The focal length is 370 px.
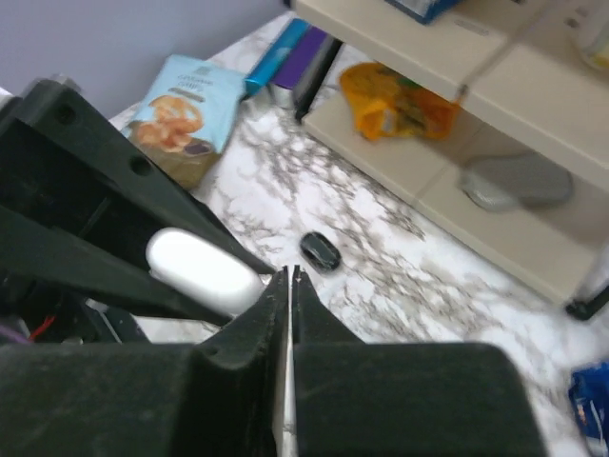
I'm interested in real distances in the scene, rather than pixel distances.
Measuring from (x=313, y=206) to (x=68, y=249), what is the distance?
1.448 feet

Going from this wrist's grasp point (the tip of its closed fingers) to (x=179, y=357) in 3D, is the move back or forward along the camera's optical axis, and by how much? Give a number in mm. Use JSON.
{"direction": "back", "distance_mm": 110}

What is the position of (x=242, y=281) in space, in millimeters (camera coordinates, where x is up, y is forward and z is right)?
(-21, 157, -27)

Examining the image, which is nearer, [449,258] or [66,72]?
[449,258]

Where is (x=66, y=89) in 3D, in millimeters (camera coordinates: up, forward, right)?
(54, 142, -93)

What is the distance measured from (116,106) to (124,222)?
2.069 feet

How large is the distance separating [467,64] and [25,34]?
613 millimetres

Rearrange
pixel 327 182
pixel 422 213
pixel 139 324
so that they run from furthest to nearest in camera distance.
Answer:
pixel 327 182
pixel 422 213
pixel 139 324

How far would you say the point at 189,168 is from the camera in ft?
1.92

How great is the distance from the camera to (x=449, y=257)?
526 millimetres

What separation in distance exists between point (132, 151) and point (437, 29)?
0.37 m

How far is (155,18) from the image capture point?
65.3 cm

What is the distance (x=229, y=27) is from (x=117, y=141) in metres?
0.72

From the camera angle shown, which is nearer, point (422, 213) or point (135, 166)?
point (135, 166)

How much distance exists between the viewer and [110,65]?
2.147ft

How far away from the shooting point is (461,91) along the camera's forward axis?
36.8cm

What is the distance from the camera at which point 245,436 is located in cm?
6.4

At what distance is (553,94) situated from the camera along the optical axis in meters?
0.35

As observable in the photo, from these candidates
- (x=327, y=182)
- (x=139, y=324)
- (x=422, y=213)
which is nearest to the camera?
(x=139, y=324)

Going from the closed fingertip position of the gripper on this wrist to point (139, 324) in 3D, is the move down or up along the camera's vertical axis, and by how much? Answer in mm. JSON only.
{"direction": "down", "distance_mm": 108}

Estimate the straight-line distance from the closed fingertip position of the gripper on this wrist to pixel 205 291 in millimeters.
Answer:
36

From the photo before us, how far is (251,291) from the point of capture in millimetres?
156

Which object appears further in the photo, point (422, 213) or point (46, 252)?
point (422, 213)

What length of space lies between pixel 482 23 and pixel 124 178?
41.7 cm

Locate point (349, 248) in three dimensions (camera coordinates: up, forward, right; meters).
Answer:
(-0.025, 0.541, 0.062)

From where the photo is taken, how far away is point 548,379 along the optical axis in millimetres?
449

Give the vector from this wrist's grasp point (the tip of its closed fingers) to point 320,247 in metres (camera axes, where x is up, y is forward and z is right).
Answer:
(-0.003, 0.371, 0.024)
